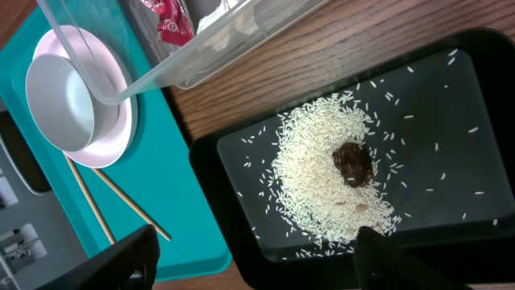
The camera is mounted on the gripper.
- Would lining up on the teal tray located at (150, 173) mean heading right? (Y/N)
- N
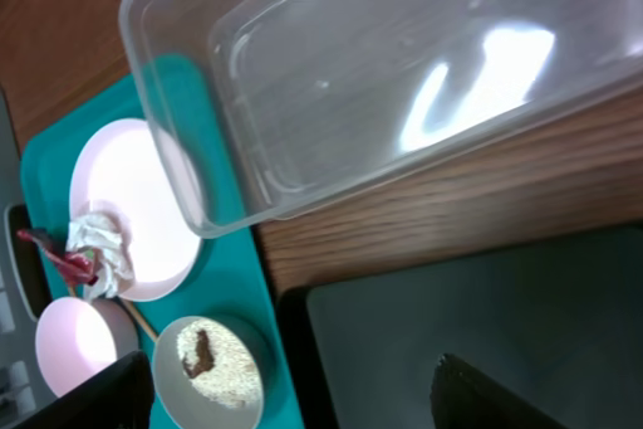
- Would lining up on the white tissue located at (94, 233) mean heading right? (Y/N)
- N
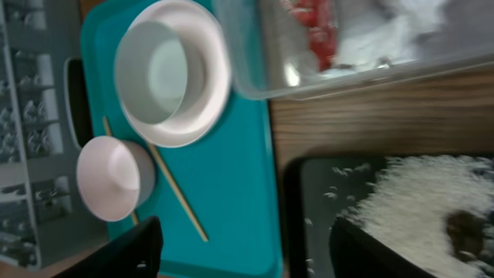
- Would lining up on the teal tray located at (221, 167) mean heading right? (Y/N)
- N
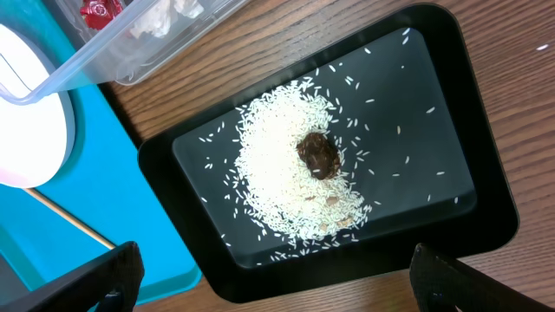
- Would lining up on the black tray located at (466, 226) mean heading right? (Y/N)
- Y
